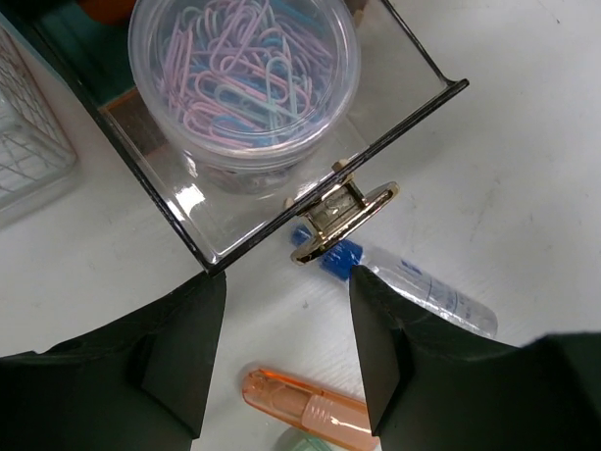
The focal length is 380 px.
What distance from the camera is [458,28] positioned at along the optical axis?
26.1cm

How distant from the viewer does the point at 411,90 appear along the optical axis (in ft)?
0.825

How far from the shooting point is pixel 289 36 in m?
0.132

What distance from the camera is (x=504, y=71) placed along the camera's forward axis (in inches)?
10.43

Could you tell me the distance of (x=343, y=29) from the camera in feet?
0.433

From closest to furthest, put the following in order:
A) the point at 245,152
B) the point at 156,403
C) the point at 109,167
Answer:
the point at 156,403 → the point at 245,152 → the point at 109,167

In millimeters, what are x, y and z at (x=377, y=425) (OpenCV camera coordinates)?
(20, 51, 97)

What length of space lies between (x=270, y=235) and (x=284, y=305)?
4.2 centimetres

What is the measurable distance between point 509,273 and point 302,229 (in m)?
0.145

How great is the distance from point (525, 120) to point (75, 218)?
0.964ft

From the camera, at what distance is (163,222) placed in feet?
0.721

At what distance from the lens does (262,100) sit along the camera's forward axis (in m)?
0.129

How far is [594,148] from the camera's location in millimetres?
272

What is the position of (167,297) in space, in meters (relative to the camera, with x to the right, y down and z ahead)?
(-0.038, 0.020, 0.108)

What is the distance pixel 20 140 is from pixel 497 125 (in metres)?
0.273

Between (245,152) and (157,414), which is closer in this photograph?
(157,414)
